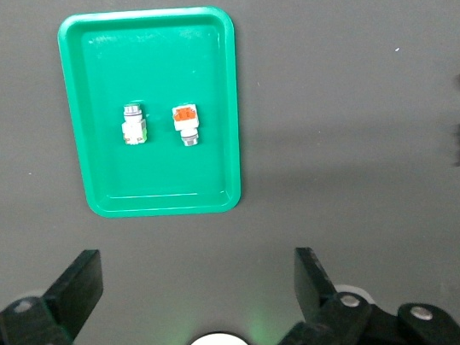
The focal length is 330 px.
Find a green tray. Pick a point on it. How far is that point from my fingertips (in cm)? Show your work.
Where the fingertips would meet: pixel (199, 270), depth ~ 16.4 cm
Green tray: pixel (161, 60), depth ~ 52.5 cm
Forward = object depth - fingertip depth = 52.5 - 16.4 = 36.1 cm
Right of the fingertips ~ -8.3 cm
Down from the fingertips ~ -19.8 cm
Total distance = sqrt(forward**2 + right**2 + down**2) = sqrt(36.1**2 + (-8.3)**2 + (-19.8)**2) = 42.0 cm
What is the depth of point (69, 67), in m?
0.502
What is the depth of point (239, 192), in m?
0.563
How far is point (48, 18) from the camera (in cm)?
50.8
